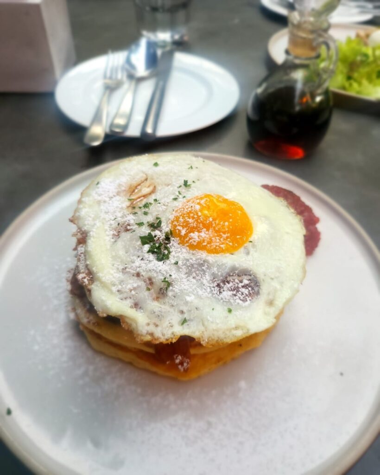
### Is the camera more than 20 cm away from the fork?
yes

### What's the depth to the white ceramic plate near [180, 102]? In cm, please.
54.2 cm

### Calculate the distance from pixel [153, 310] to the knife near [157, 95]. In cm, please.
26.2 cm

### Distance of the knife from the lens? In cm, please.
53.6 cm

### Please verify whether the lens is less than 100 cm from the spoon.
yes

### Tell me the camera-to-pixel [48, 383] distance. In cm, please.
35.8 cm

